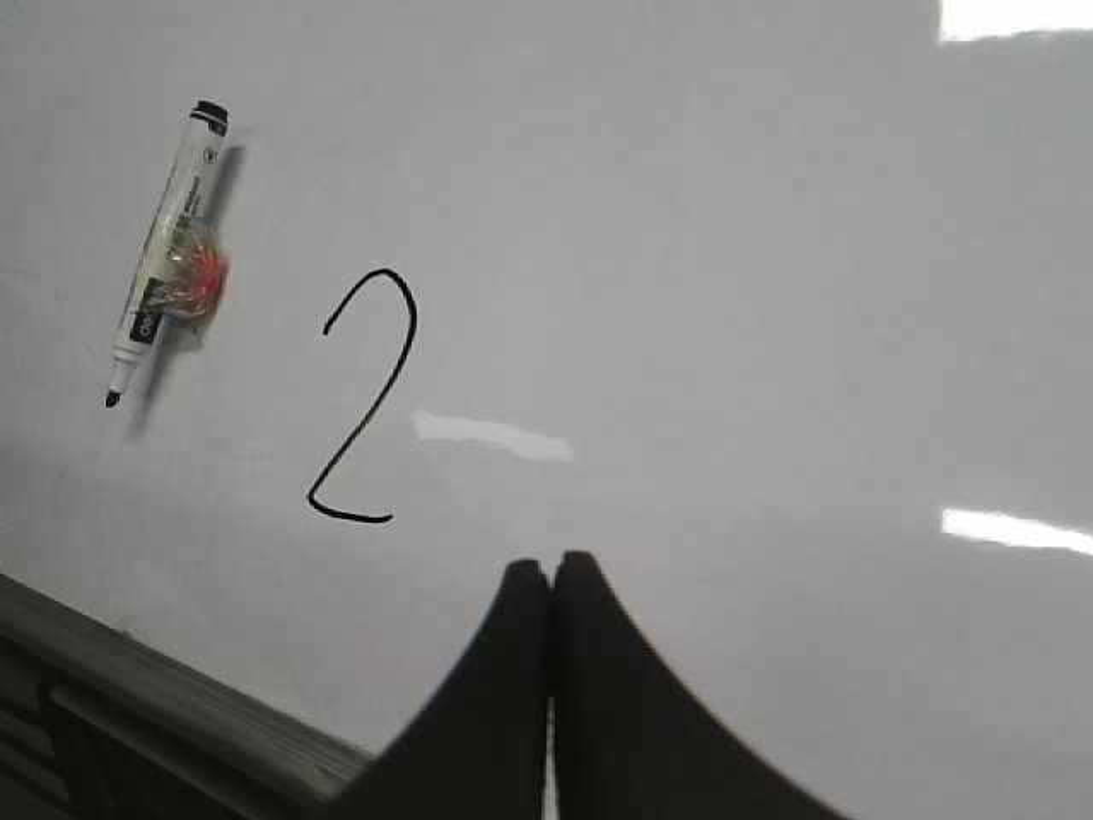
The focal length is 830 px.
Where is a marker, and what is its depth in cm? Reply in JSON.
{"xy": [207, 127], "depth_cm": 36.7}
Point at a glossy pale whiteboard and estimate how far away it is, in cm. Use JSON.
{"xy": [742, 260], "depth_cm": 25.8}
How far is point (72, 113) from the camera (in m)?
0.48
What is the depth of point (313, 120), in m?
0.37
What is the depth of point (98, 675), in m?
0.36
